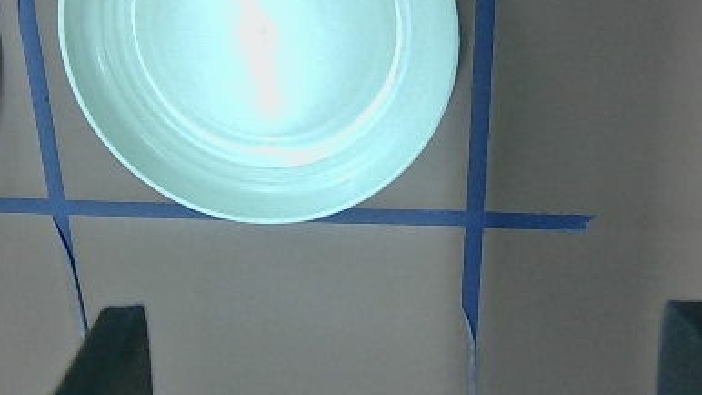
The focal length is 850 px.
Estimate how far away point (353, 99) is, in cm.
43.6
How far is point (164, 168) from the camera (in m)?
0.449
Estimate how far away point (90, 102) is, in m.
0.434
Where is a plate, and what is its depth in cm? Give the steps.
Location: (259, 30)
Endpoints: (57, 27), (457, 27)
Apparent size = 457 - 57 = 400 px
Real size ≈ 19.6 cm
Depth = focal length * real size / apparent size = 850 * 19.6 / 400 = 41.6 cm
